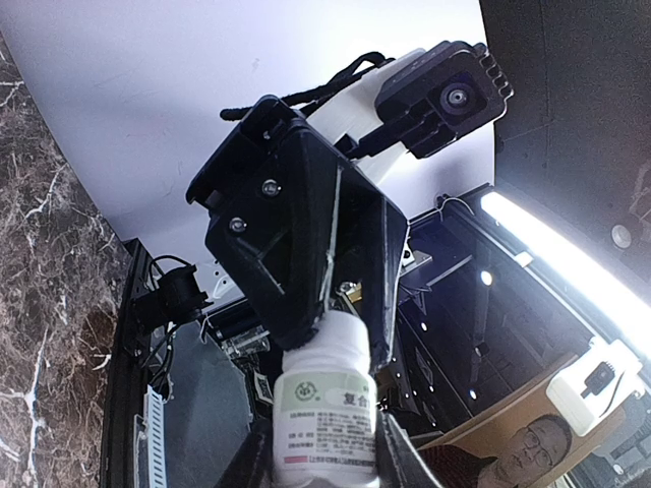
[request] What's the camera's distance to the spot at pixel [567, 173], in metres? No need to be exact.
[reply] Maybe 2.36 m.
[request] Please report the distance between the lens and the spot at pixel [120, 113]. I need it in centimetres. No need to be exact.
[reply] Around 56 cm.
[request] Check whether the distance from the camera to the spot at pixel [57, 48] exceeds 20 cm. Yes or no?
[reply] yes
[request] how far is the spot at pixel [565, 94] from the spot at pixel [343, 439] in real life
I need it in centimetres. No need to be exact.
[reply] Close to 302 cm.
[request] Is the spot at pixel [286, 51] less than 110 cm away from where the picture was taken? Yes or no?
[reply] yes
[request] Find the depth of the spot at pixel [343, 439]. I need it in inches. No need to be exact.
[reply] Somewhere near 3 in.
